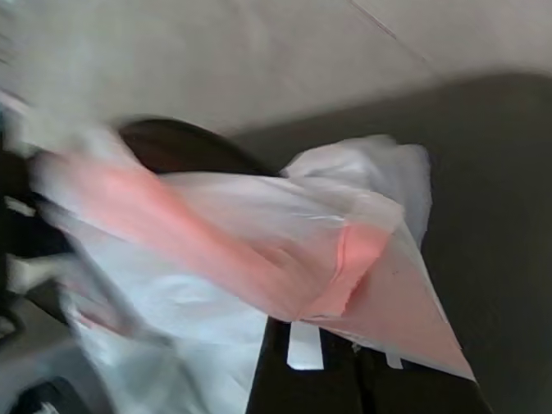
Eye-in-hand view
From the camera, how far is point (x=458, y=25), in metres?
0.432
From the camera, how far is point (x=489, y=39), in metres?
0.426
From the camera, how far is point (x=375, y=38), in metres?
0.463
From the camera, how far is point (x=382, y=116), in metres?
0.480
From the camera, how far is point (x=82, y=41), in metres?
0.707
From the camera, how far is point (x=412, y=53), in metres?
0.453
